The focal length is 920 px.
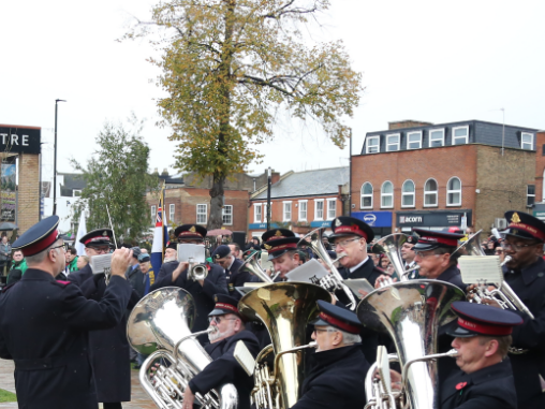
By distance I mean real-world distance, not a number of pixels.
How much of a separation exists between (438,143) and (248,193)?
18.8 meters

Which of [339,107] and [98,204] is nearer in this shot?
[339,107]

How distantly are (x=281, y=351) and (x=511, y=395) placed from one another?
1.24 m

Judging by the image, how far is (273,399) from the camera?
494 cm

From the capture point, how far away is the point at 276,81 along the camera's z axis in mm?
20583

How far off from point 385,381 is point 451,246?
5.15ft

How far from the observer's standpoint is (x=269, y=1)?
20.3 m

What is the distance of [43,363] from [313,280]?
1.67 meters

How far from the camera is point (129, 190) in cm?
3468

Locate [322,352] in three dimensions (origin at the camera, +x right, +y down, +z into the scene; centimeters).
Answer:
(23, 72, 458)

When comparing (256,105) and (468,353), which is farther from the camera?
(256,105)

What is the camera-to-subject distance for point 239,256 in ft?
35.6

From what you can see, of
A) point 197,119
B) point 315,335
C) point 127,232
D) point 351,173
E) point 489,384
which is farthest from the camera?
point 351,173

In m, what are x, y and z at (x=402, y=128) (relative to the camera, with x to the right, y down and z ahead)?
(7.05, -4.23, 52.98)

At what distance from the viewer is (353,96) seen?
828 inches

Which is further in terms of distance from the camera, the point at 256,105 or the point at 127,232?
the point at 127,232

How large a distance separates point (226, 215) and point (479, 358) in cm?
6288

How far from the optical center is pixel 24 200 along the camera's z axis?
41336 millimetres

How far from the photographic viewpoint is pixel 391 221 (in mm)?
51152

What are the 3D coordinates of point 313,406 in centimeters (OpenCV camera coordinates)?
(19, 96, 447)

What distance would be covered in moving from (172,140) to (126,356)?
1315 centimetres

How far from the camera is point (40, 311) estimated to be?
4804 mm

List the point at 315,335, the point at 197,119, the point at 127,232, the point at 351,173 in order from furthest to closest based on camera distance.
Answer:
1. the point at 351,173
2. the point at 127,232
3. the point at 197,119
4. the point at 315,335
